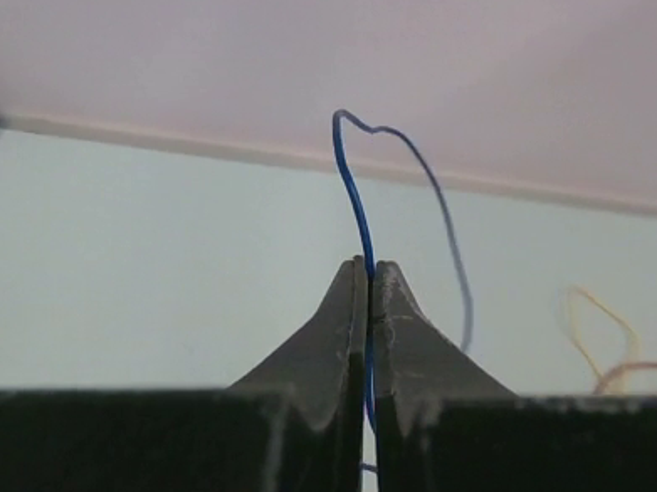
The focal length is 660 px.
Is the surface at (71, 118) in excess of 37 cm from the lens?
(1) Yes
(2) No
(1)
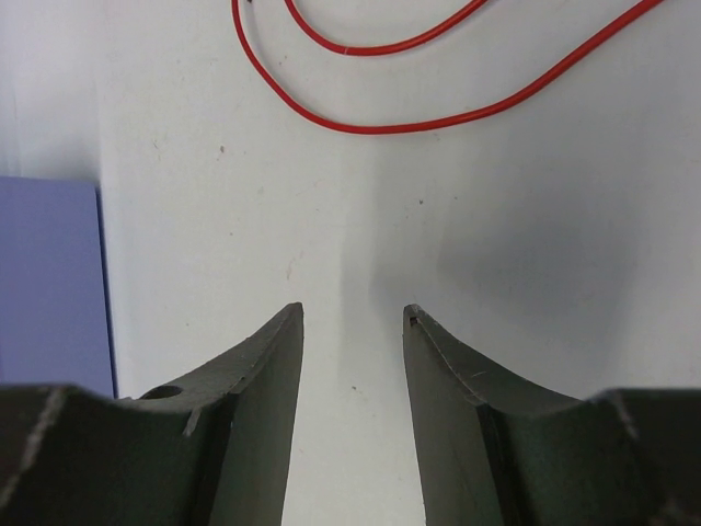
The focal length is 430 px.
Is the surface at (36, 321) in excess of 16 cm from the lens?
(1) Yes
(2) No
(1)
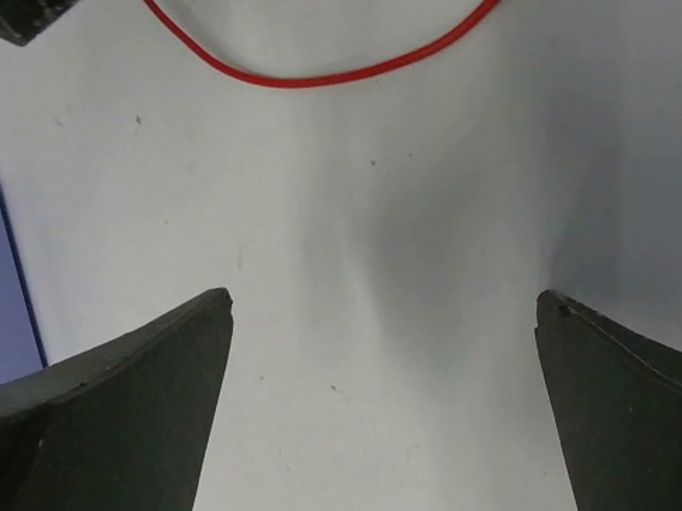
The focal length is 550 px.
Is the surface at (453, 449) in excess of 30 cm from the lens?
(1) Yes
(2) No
(2)
